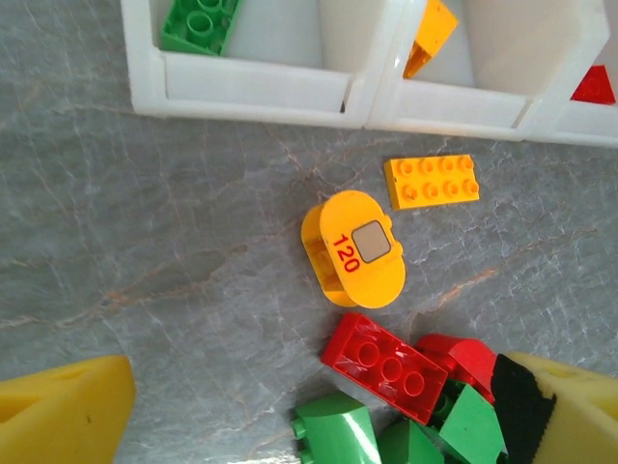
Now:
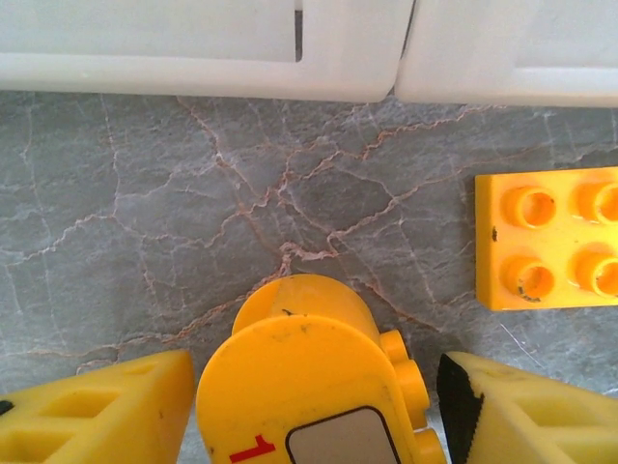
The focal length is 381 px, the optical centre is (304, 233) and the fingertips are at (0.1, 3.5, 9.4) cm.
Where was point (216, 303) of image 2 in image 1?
[292, 219]
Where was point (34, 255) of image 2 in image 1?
[205, 201]
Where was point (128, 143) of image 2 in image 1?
[250, 150]
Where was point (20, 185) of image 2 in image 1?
[199, 169]
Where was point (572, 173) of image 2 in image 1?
[415, 158]
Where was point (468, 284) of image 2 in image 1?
[389, 204]
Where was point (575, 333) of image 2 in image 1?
[428, 222]
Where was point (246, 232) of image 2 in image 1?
[302, 187]
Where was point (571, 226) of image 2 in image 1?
[418, 175]
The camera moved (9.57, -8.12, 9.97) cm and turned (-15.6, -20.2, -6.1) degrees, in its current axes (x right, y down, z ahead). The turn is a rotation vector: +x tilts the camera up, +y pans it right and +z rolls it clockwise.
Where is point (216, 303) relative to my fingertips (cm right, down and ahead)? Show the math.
In image 1: (292, 219)
Lens distortion: small
With the camera's turn undone = (292, 219) rotated by (15.6, 20.2, 6.1) degrees = (442, 113)
Shift in x = 442 - 216 = 226 px
Pixels from centre = 442 - 304 = 138 px
Depth = (focal length * move right - pixels from centre * move ahead) / shift = (381 * 9.57 - 138 * 9.97) / 226 = (3646.17 - 1375.86) / 226 = 2270.31 / 226 = 10.0 cm
Right of the camera = (x - centre x) * depth / focal length = (216 - 304) * 10.0 / 381 = -2.3 cm
Down from the camera = (y - centre y) * depth / focal length = (303 - 233) * 10.0 / 381 = 1.8 cm
From the fingertips = (right, down, depth) - fingertips = (-2.3, 1.8, 10.0) - (0.1, 3.5, 9.4) = (-2.4, -1.7, 0.6) cm
Between the fingers? maybe
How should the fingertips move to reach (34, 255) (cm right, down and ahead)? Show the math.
In image 1: (205, 201)
Lens distortion: small
With the camera's turn undone = (205, 201) rotated by (15.6, 20.2, 6.1) degrees = (350, 89)
Shift in x = 350 - 34 = 316 px
Pixels from centre = 350 - 304 = 46 px
Depth = (focal length * move right - pixels from centre * move ahead) / shift = (381 * 9.57 - 46 * 9.97) / 316 = (3646.17 - 458.62) / 316 = 3187.55 / 316 = 10.1 cm
Right of the camera = (x - centre x) * depth / focal length = (34 - 304) * 10.1 / 381 = -7.2 cm
Down from the camera = (y - centre y) * depth / focal length = (255 - 233) * 10.1 / 381 = 0.6 cm
From the fingertips = (right, down, depth) - fingertips = (-7.2, 0.6, 10.1) - (0.1, 3.5, 9.4) = (-7.3, -2.9, 0.7) cm
Between the fingers? no
